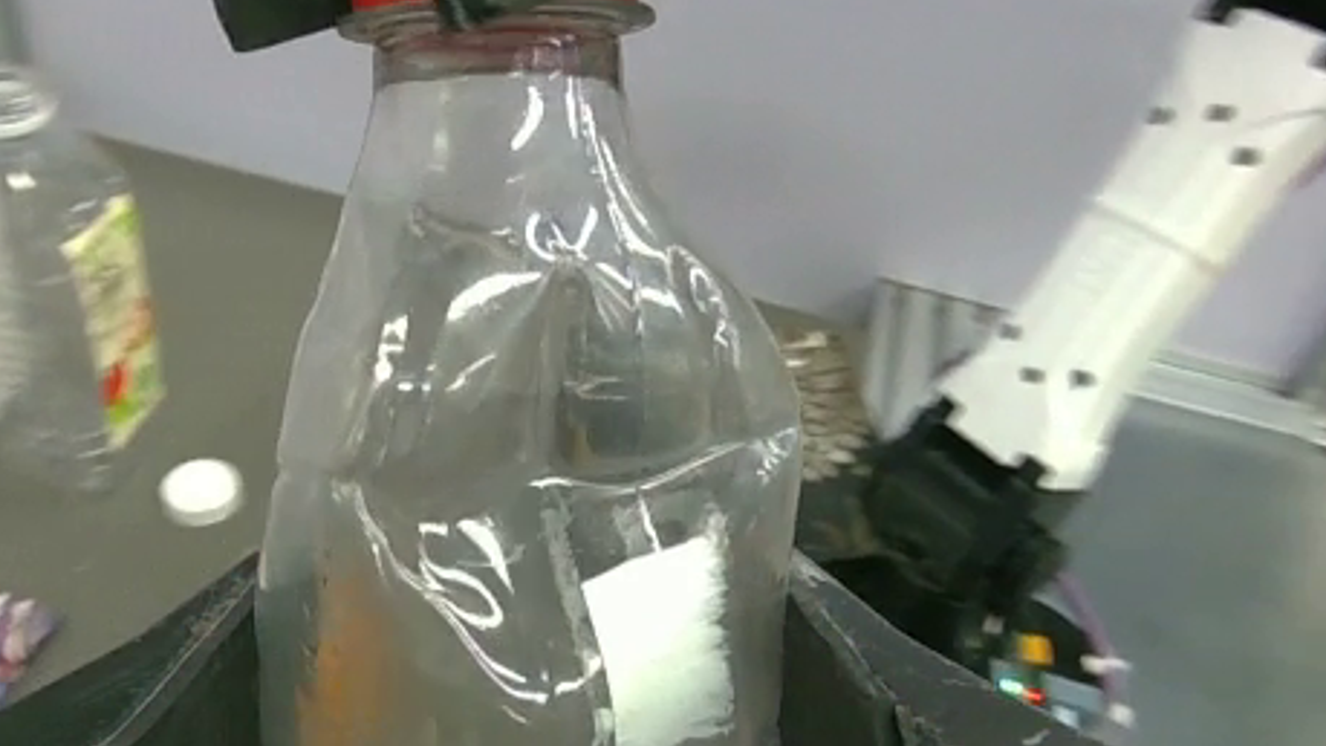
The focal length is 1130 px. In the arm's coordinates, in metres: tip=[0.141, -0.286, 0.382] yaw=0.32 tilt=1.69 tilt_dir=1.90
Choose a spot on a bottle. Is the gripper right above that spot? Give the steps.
Bottle: pixel (524, 559)
Where the gripper would land: (524, 575)
Error right in the picture ≈ -0.002 m
Error up in the picture ≈ -0.031 m
Picture right, in the arm's axes = (cos(yaw), sin(yaw)) = (cos(0.32), sin(0.32)) = (0.949, 0.315)
Picture up, in the arm's axes = (-sin(yaw), cos(yaw)) = (-0.315, 0.949)
Move = error right × picture right + error up × picture up = -0.002 × (0.949, 0.315) + (-0.031) × (-0.315, 0.949) = (0.008, -0.030) m
Target = tip + move = (0.141, -0.286) + (0.008, -0.030) = (0.149, -0.316) m
Length of the move = √(0.008² + (-0.030)²) = 0.031 m
Lined up (within 0.02 m)? 0.031 ≥ 0.02, so no
